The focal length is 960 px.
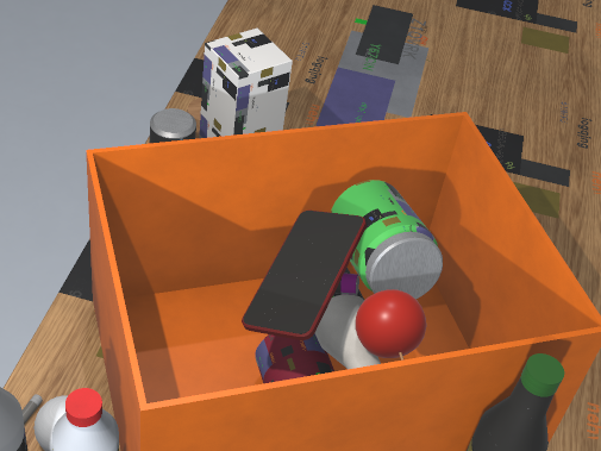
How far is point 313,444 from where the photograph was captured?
0.814m

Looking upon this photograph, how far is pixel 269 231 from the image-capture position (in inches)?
41.45

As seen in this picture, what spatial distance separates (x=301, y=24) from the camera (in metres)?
1.502

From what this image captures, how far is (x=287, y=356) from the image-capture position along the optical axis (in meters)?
0.945

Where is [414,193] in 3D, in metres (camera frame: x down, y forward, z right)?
(-0.036, 1.079, 0.128)

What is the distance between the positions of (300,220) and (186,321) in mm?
193

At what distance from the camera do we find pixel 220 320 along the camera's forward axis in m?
1.055

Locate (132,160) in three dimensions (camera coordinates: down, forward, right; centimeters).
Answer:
(-6.4, 92.2, -16.3)

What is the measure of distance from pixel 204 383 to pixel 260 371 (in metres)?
0.063

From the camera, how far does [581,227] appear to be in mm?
1240

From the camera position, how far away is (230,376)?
1.003 metres

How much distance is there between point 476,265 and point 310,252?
0.694 ft

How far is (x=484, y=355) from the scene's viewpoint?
31.14 inches

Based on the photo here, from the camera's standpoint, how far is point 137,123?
2.617 metres

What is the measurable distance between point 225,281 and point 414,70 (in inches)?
20.91

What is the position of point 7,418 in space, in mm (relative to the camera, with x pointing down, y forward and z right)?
(154, 759, -234)
